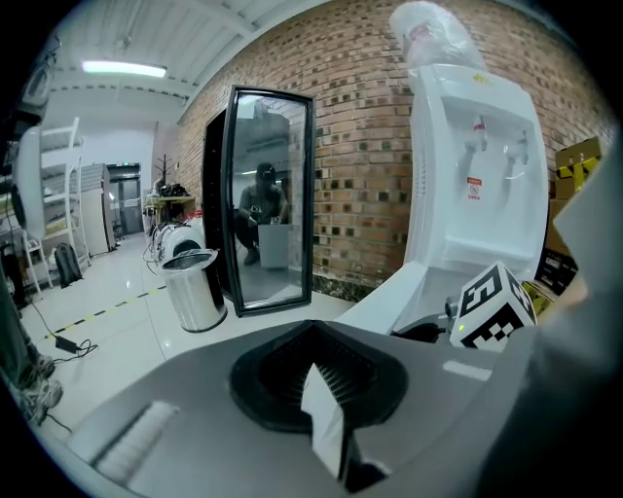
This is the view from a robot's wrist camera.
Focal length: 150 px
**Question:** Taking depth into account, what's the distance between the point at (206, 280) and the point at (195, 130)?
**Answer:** 2.224 m

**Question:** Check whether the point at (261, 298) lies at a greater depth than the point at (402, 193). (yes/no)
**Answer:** yes

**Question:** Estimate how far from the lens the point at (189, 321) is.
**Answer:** 0.493 m

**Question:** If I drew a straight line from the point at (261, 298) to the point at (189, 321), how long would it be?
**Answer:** 0.349 m

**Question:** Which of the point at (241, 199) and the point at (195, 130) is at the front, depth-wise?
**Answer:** the point at (241, 199)

